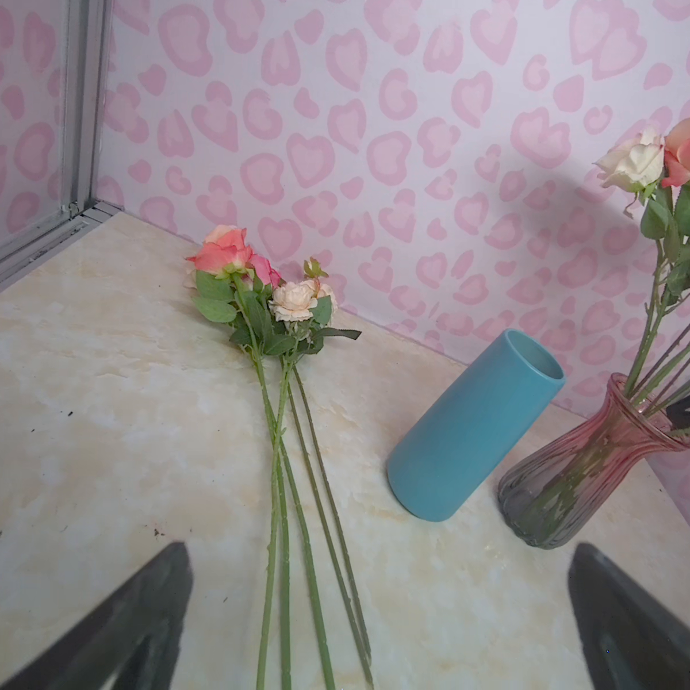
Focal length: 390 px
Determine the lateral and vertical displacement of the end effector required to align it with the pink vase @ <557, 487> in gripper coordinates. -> The alignment correction needed for the pink vase @ <557, 487> in the gripper frame is 22.1 centimetres to the right and 26.2 centimetres down.
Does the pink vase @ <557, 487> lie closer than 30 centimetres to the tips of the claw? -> No
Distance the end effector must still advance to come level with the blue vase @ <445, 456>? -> The fingertips would come level with the blue vase @ <445, 456> after a forward move of 24.4 centimetres.
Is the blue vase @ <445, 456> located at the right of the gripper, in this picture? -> Yes
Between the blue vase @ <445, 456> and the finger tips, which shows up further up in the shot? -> The blue vase @ <445, 456> is further up in the shot.
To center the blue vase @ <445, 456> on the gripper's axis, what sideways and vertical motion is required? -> To line the gripper up with the blue vase @ <445, 456> in its own frame, it should move 7.5 centimetres to the right and 18.5 centimetres down.
